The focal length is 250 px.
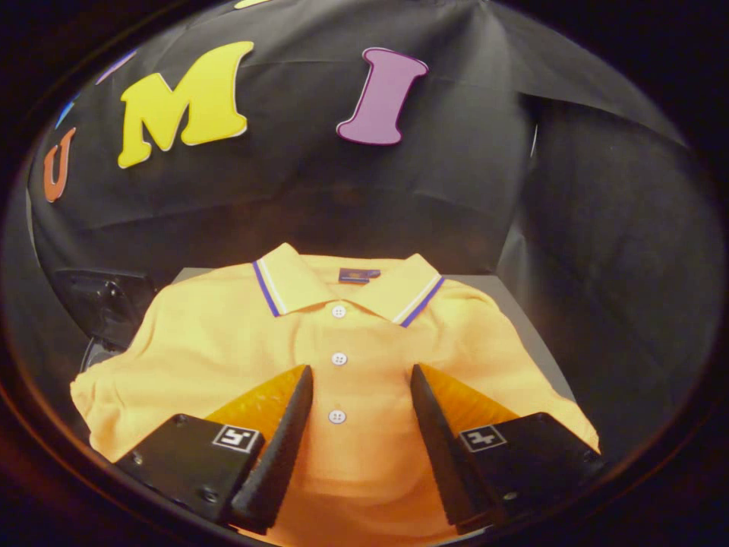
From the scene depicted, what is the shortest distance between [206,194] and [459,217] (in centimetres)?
58.9

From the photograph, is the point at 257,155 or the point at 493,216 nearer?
the point at 257,155

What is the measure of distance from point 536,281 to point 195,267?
0.869 metres

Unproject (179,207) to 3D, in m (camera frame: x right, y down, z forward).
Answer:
(-0.443, -0.184, 0.438)

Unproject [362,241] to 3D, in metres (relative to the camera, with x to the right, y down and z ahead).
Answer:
(-0.005, -0.090, 0.609)

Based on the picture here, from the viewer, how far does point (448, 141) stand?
426mm

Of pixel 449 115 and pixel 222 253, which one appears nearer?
pixel 449 115

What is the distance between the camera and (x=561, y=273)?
0.385 meters

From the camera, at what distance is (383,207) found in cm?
54.7

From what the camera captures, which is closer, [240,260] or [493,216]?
[493,216]

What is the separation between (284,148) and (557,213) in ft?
1.913

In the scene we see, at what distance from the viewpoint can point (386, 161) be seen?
47.8 cm

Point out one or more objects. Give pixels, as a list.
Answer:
- grey table (514,309)
- yellow knit polo shirt (215,342)

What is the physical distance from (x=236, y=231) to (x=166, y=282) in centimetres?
34.5

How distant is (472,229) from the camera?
1.752 feet

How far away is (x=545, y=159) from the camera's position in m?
0.354

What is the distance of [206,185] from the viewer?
16.81 inches

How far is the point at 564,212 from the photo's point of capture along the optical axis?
35.1 centimetres
